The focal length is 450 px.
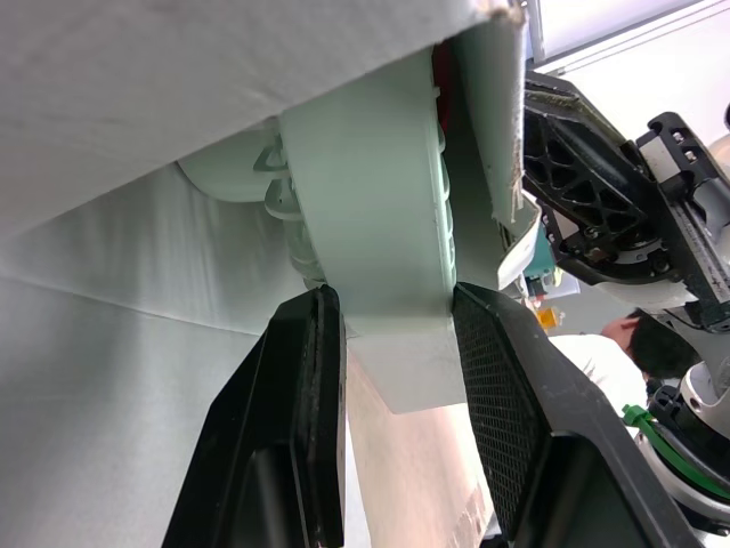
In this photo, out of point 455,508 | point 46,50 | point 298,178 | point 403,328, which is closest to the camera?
point 46,50

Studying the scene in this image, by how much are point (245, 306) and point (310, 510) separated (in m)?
0.09

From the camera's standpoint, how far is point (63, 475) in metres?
0.08

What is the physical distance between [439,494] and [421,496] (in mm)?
31

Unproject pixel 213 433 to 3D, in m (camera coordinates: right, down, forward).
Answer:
(-0.021, 0.021, 0.062)

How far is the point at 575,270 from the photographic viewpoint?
0.542 feet

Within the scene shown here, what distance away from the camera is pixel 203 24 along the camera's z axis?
0.164 feet

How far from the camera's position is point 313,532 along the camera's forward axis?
63mm

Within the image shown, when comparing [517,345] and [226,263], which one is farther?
[226,263]

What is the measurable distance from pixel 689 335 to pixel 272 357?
0.22 metres

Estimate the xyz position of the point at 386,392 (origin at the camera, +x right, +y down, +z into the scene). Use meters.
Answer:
(0.006, 0.036, 0.143)

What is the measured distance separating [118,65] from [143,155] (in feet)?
0.04

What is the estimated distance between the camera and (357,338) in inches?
4.29

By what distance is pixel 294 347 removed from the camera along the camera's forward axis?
70mm

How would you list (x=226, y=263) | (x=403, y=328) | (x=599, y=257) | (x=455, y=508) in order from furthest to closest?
(x=455, y=508) > (x=599, y=257) > (x=226, y=263) > (x=403, y=328)

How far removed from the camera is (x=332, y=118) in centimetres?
7.1

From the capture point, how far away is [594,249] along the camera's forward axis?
0.16 meters

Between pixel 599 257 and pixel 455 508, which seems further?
pixel 455 508

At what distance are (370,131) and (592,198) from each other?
99 millimetres

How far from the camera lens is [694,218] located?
13.5cm

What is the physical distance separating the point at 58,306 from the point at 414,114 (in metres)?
0.08

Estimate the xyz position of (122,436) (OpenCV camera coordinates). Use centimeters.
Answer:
(-5.0, 3.3, 9.2)

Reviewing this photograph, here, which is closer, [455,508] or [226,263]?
[226,263]
